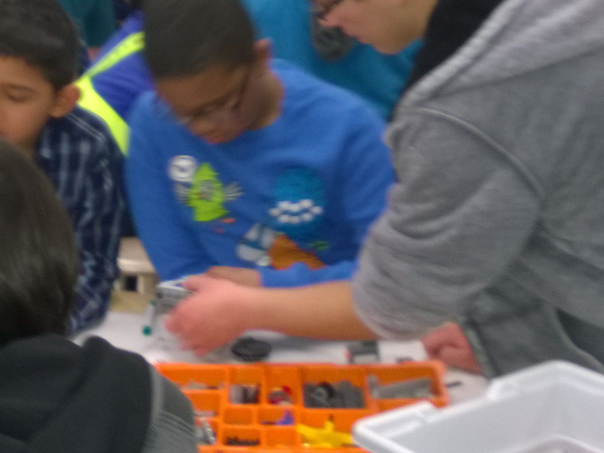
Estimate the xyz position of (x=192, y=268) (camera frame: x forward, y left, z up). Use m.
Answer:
(2.21, 0.19, -0.07)

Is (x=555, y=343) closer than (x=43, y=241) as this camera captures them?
No

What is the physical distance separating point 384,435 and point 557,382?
0.82ft

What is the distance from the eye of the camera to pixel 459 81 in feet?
4.39

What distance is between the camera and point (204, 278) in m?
1.87

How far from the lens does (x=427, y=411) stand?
4.45 feet

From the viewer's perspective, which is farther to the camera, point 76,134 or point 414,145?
point 76,134

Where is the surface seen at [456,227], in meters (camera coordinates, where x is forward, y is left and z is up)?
(1.39, -0.16, 0.00)

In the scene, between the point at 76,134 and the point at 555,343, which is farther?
the point at 76,134

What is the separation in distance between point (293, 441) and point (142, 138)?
855mm

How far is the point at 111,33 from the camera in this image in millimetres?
3871

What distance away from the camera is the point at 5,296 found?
1108 mm

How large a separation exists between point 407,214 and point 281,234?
0.79 meters

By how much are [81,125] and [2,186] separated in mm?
1191

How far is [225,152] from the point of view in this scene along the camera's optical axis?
7.13 ft

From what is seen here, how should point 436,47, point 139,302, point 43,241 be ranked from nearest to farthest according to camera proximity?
point 43,241, point 436,47, point 139,302

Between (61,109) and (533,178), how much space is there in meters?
1.16

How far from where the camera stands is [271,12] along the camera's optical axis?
2.91 metres

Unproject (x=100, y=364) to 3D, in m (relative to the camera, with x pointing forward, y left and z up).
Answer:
(1.08, 0.17, -0.12)

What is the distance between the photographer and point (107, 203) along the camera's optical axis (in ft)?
7.47

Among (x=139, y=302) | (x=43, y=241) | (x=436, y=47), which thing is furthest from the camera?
(x=139, y=302)

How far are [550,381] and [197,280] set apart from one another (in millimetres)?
589

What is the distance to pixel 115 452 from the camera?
1.05 m
